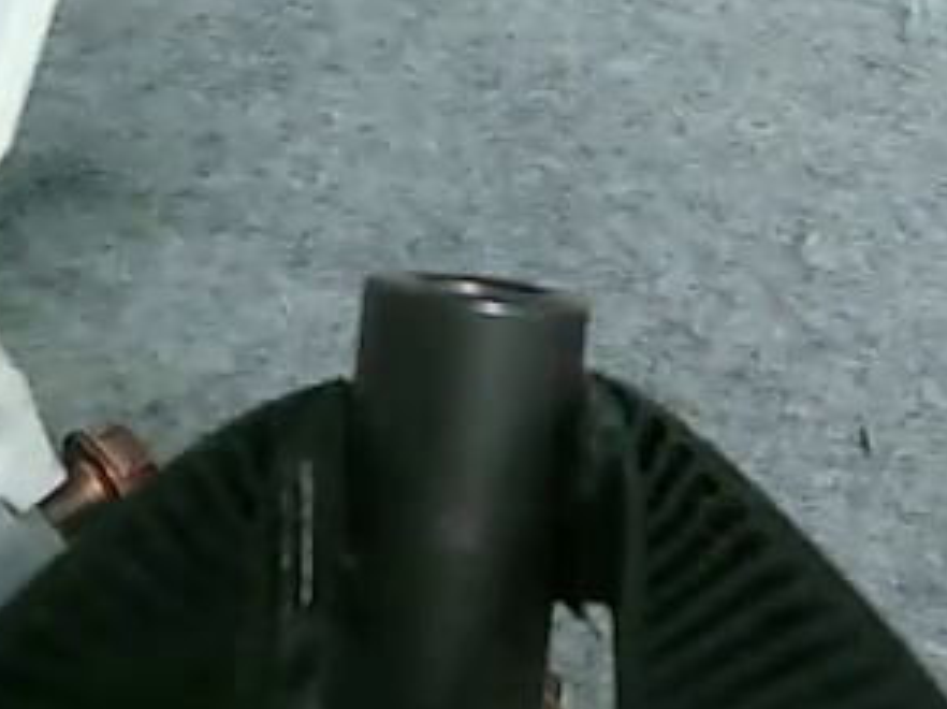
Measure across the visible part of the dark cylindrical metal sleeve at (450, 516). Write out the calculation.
Real size ≈ 1.7 cm
Endpoints: (346, 502), (556, 531)
Size in the image = sqrt((556 - 346)^2 + (531 - 502)^2) = 212 px
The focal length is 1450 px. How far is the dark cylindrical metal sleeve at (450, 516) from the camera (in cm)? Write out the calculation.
Distance = focal length * real size / size in the image = 1450 * 1.7 / 212 = 11.6 cm
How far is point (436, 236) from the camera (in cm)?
32.0
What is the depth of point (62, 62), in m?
0.357
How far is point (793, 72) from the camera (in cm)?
39.2
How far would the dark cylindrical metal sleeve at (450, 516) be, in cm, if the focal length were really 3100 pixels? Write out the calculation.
Distance = focal length * real size / size in the image = 3100 * 1.7 / 212 = 24.9 cm
